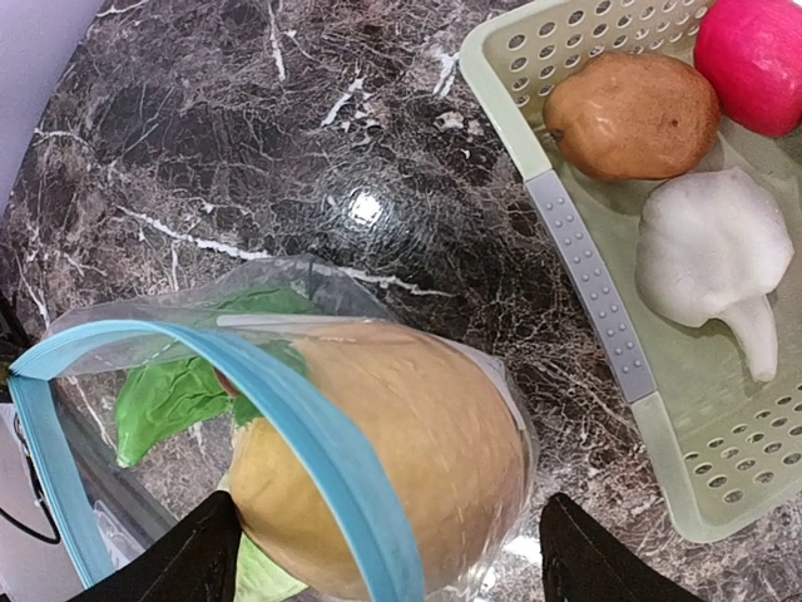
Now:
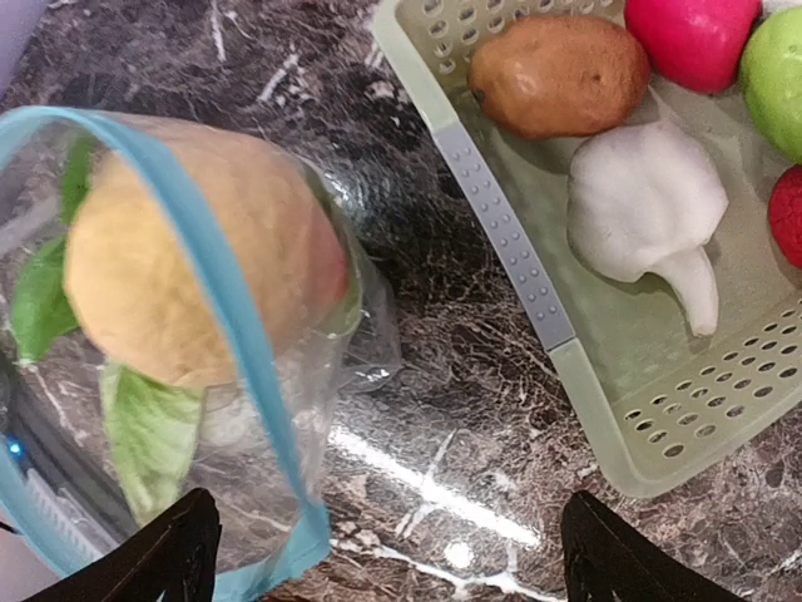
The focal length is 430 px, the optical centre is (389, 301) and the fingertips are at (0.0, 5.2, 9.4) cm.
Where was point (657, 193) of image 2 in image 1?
[727, 241]
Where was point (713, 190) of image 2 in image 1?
[781, 241]
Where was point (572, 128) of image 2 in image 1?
[648, 172]
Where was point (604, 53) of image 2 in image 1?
[682, 98]
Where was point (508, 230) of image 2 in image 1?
[599, 284]
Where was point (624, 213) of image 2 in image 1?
[694, 260]
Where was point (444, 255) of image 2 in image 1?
[513, 293]
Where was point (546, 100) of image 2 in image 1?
[626, 144]
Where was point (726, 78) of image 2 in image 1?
[792, 122]
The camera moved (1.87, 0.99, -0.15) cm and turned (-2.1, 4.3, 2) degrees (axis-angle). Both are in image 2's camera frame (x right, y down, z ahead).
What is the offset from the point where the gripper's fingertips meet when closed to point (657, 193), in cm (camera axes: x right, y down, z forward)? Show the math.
In image 1: (727, 241)
Lens distortion: large, but it mostly cancels out here
Without the rotation = (727, 241) rotated by (2.1, -4.3, -2) degrees = (677, 218)
Disparity in y = 218 − 193 = 25 px
Pixels from centre = 218 − 301 = -83 px
Depth = (focal length × move down − pixels from centre × move ahead) ÷ disparity = (430 × 0.99 − (-83) × (-0.15)) ÷ 25 = (425.7 − 12.45) ÷ 25 = 413.25 ÷ 25 = 16.5 cm
Right of the camera ≈ 12.1 cm
Down from the camera ≈ -4.9 cm
Offset = (right, down, depth) − fingertips = (12.1, -4.9, 16.5) − (0.0, 5.2, 9.4) = (12.1, -10.1, 7.1) cm
Would closing now pinch that exact spot? no
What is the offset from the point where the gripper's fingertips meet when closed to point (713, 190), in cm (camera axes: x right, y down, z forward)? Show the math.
In image 1: (781, 241)
Lens distortion: too large to triangulate
Estimated depth ≈ 13.5 cm
Right of the camera ≈ 13.1 cm
Down from the camera ≈ -4.5 cm
Offset = (right, down, depth) − fingertips = (13.1, -4.5, 13.5) − (0.0, 5.2, 9.4) = (13.1, -9.7, 4.1) cm
Would closing now pinch that exact spot? no
